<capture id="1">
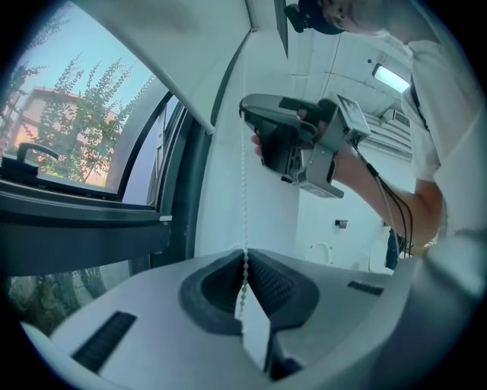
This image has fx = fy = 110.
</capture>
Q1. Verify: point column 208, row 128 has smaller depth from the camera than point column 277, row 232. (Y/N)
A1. N

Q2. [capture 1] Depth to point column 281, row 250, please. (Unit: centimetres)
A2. 21.6

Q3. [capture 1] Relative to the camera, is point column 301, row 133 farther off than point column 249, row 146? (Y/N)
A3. N

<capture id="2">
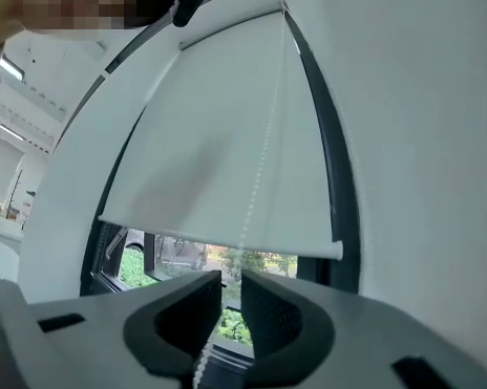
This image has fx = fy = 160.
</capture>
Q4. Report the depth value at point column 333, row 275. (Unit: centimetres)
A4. 17.6

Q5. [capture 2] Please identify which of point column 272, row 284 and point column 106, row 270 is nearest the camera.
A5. point column 272, row 284

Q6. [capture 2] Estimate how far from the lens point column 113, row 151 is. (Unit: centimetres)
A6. 52.8

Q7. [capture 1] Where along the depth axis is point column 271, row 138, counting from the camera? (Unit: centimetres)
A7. 16.0

